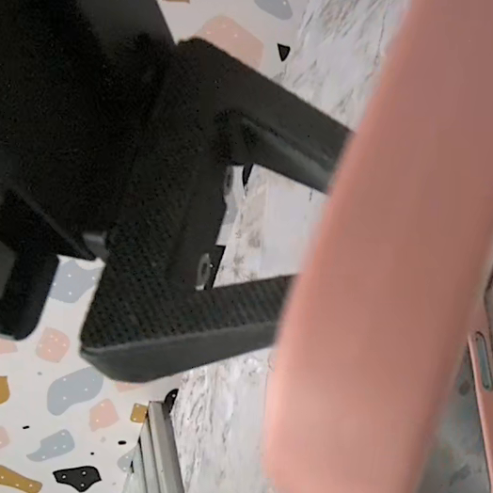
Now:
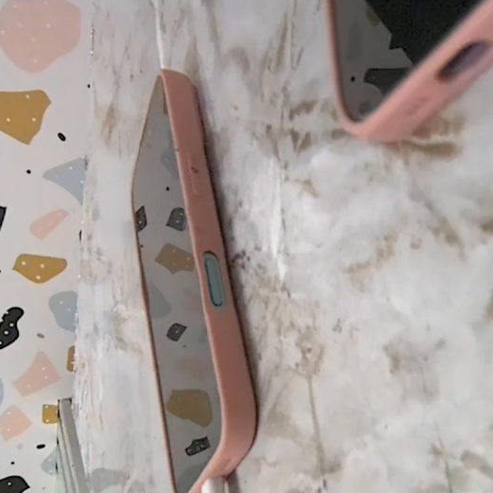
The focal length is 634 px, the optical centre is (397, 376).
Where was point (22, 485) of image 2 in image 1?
[94, 477]
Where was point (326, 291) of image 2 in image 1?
out of view
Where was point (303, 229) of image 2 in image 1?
out of view
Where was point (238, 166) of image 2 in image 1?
out of view
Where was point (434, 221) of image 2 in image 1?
out of view
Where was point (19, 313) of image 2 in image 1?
hidden
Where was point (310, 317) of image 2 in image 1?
out of view
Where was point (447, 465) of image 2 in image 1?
out of view
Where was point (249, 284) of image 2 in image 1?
out of view
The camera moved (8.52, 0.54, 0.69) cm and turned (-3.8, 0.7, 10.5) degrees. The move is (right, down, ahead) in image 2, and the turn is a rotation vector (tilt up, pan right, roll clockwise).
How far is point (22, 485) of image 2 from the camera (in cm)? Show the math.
Match in image 1: (94, 477)
Lens distortion: small, but non-square pixels can throw off triangulation
Depth ≈ 65.5 cm
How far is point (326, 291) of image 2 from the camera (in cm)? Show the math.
Match in image 1: out of view, so can't triangulate
Depth ≈ 16.0 cm
